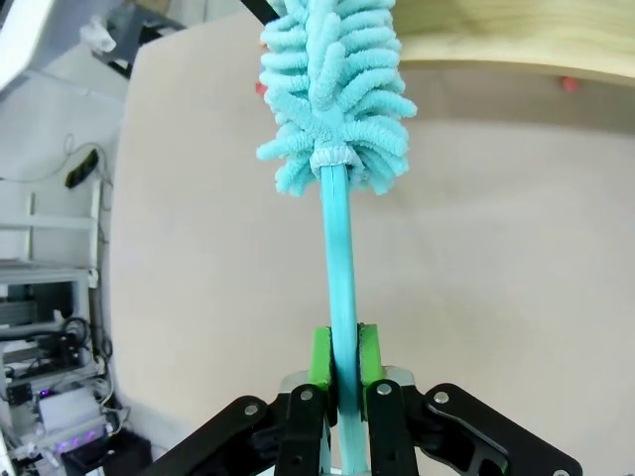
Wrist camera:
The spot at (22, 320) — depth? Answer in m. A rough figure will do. 1.36 metres.
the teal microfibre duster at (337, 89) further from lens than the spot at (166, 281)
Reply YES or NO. NO.
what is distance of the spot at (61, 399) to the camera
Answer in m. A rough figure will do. 1.43 metres.
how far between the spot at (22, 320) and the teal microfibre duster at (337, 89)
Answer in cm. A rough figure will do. 203 centimetres.
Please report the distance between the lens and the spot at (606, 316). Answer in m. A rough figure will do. 0.29 metres.
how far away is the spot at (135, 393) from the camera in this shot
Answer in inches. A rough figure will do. 20 inches.
